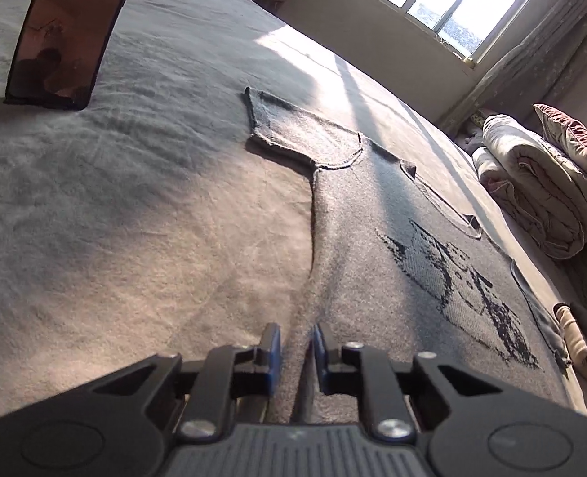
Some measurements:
3D distance between the point at x=430, y=183 and the point at x=250, y=29 (centimetres):
63
distance between the point at x=269, y=204 and the point at x=578, y=175 (centimetres):
121
the point at x=578, y=175 camera distance (centimetres):
85
far object the point at x=436, y=185 vs the point at x=269, y=204:
point at x=436, y=185
